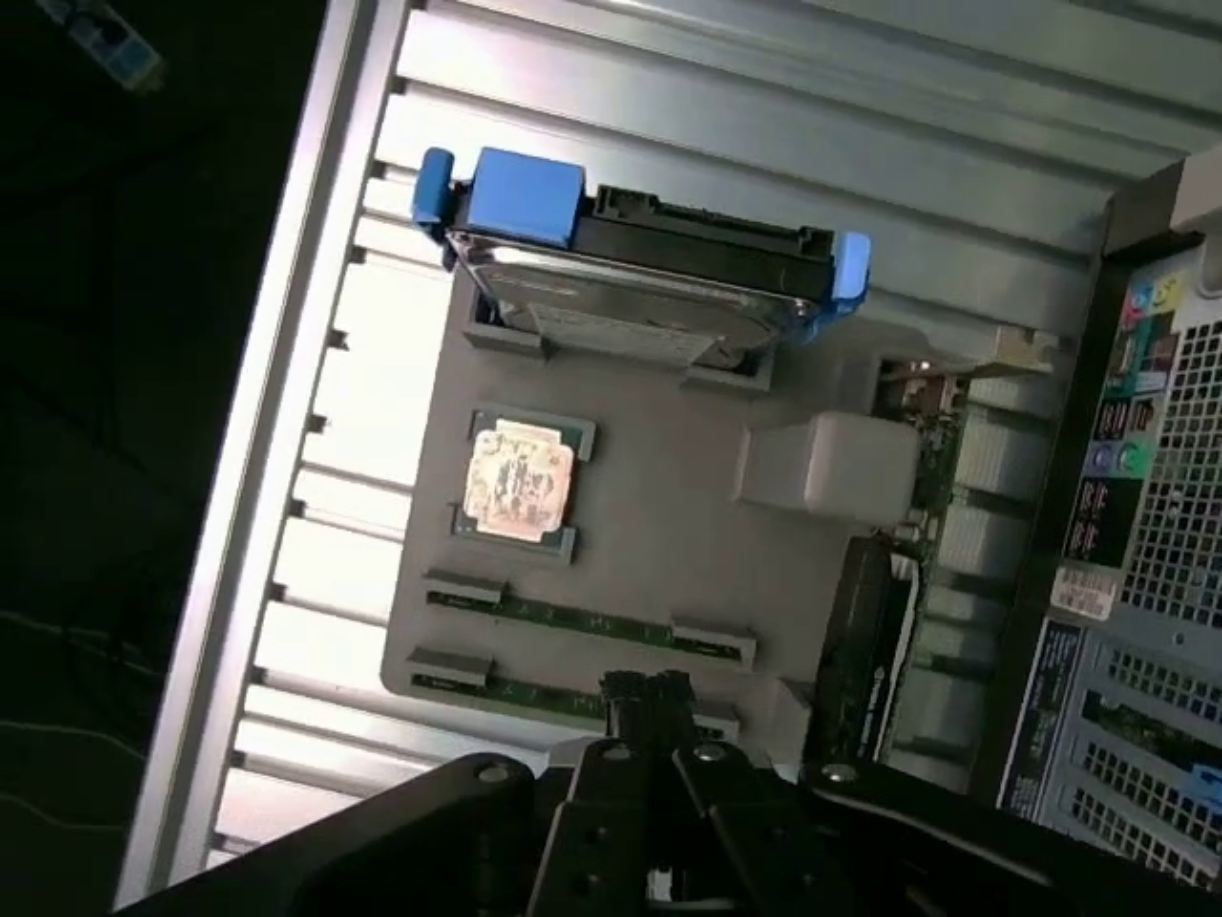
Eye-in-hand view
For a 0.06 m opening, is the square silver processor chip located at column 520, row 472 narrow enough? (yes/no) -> Yes.
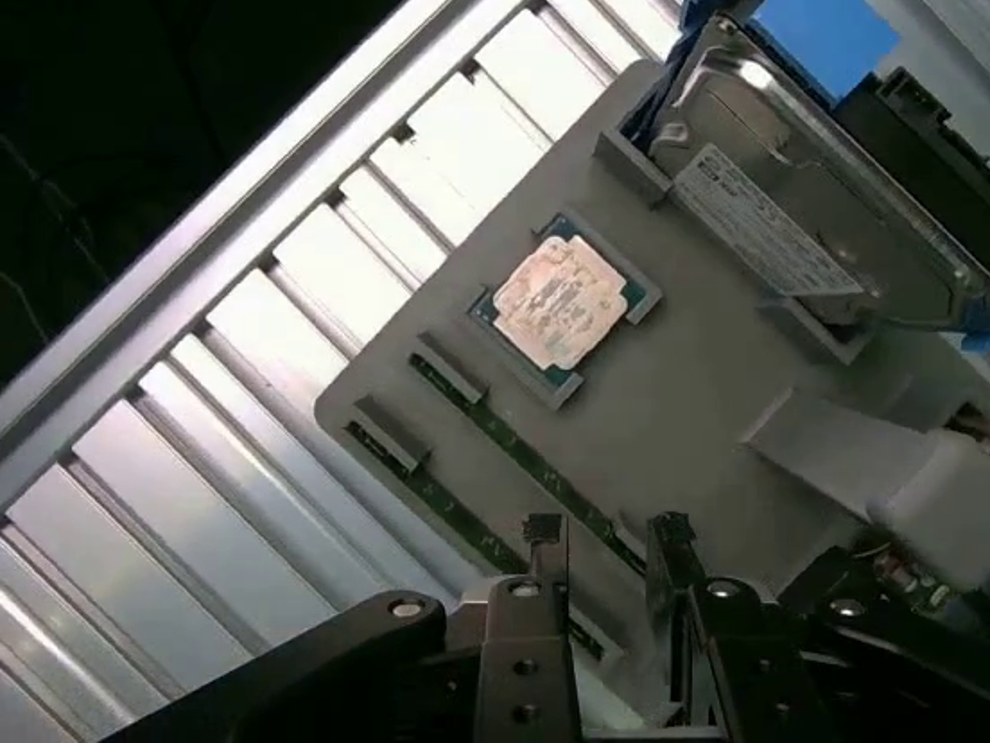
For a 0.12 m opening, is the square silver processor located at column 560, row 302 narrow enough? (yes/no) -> Yes.
